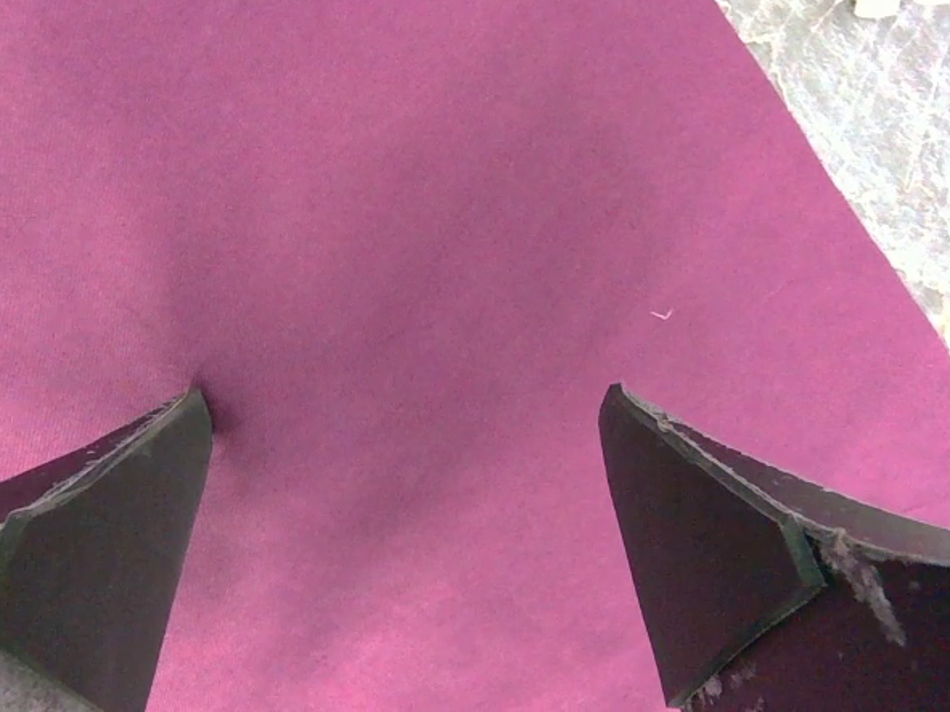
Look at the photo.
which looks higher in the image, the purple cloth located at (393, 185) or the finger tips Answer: The purple cloth located at (393, 185)
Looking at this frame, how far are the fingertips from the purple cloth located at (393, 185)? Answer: About 4.9 centimeters
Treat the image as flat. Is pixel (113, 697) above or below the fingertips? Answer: Below
